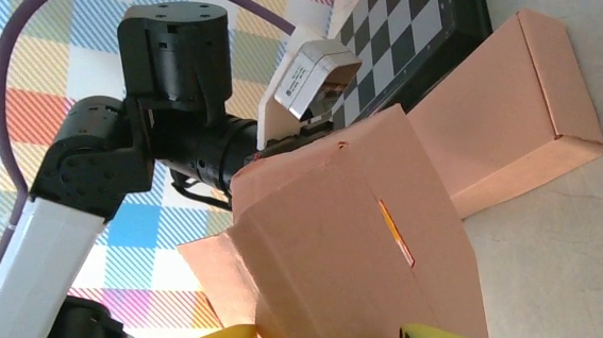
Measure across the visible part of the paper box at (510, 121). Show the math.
True span ≈ 11.3 cm
Endpoints: (475, 50), (542, 183)
Apparent span = sqrt((542 - 475)^2 + (183 - 50)^2) = 149 px
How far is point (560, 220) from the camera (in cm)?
28.6
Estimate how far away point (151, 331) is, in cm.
83.6
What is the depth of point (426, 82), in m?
0.42
